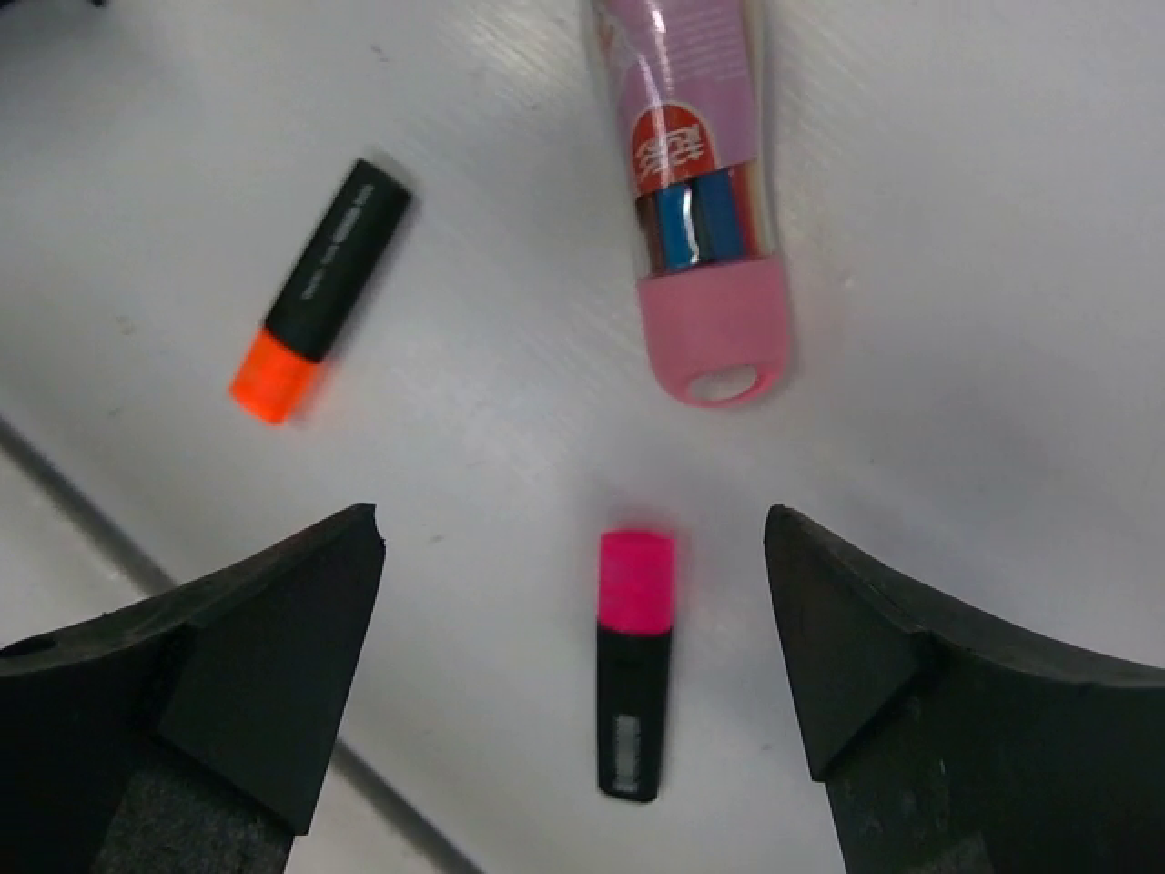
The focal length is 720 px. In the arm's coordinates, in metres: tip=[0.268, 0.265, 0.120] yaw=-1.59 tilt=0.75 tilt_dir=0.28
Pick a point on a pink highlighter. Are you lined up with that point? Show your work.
Pink highlighter: pixel (638, 559)
Going straight down, the gripper lands at: (663, 441)
Offset right in the image ≈ -0.005 m
Offset up in the image ≈ -0.040 m
Image right, in the arm's axes = (cos(yaw), sin(yaw)) = (cos(-1.59), sin(-1.59)) = (-0.019, -1.000)
Image up, in the arm's axes = (-sin(yaw), cos(yaw)) = (1.000, -0.019)
Move = offset right × image right + offset up × image up = -0.005 × (-0.019, -1.000) + (-0.040) × (1.000, -0.019) = (-0.040, 0.006) m
New position = tip + move = (0.268, 0.265) + (-0.040, 0.006) = (0.228, 0.271) m
Length of the move = √((-0.040)² + 0.006²) = 0.040 m
Lined up (within 0.02 m)? 0.040 ≥ 0.02, so no
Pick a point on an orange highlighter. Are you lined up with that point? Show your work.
Orange highlighter: pixel (317, 299)
Going straight down, the gripper lands at: (663, 441)
Offset right in the image ≈ -0.124 m
Offset up in the image ≈ 0.048 m
Image right, in the arm's axes = (cos(yaw), sin(yaw)) = (cos(-1.59), sin(-1.59)) = (-0.019, -1.000)
Image up, in the arm's axes = (-sin(yaw), cos(yaw)) = (1.000, -0.019)
Move = offset right × image right + offset up × image up = -0.124 × (-0.019, -1.000) + 0.048 × (1.000, -0.019) = (0.050, 0.123) m
New position = tip + move = (0.268, 0.265) + (0.050, 0.123) = (0.318, 0.388) m
Length of the move = √(0.050² + 0.123²) = 0.133 m
Lined up (within 0.02 m)? 0.133 ≥ 0.02, so no
